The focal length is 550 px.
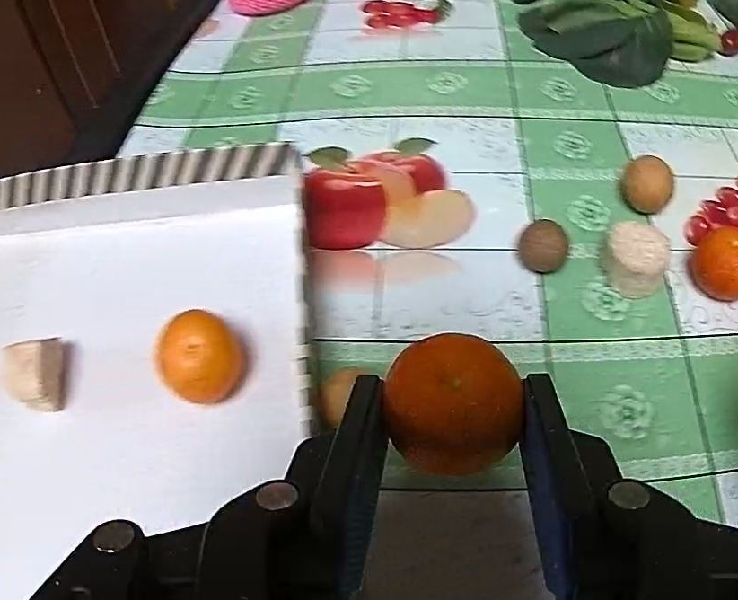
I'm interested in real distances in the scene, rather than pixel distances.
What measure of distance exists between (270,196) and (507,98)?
15.0 centimetres

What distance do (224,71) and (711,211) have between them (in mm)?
317

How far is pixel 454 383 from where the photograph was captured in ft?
0.35

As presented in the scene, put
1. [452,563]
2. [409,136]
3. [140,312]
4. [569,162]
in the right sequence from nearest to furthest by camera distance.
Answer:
[452,563]
[140,312]
[569,162]
[409,136]

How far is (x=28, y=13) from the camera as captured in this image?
101.0 cm

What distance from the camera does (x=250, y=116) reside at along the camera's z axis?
1.033 ft

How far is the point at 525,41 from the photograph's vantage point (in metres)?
0.33

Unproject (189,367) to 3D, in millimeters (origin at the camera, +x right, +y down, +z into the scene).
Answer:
(-63, 24, 186)

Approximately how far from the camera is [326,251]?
9.76 inches

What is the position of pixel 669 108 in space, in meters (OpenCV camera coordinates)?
(0.176, -0.113, 0.279)

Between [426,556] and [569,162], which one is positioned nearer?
[426,556]

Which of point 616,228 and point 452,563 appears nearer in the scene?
point 452,563

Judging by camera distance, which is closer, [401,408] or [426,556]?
[401,408]

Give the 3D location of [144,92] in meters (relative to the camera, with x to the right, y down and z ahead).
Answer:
(-0.157, -0.134, 0.336)

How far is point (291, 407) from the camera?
0.665 ft

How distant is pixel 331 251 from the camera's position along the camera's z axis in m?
0.25

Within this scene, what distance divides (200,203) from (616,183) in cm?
20.3

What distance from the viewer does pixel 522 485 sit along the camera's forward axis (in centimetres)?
17.8

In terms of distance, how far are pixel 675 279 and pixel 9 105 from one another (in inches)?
62.19

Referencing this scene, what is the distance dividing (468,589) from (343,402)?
7.5 cm

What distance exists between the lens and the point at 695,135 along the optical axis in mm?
264

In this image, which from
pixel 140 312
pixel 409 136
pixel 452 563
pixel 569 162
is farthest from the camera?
pixel 409 136

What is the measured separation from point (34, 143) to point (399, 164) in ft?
4.82
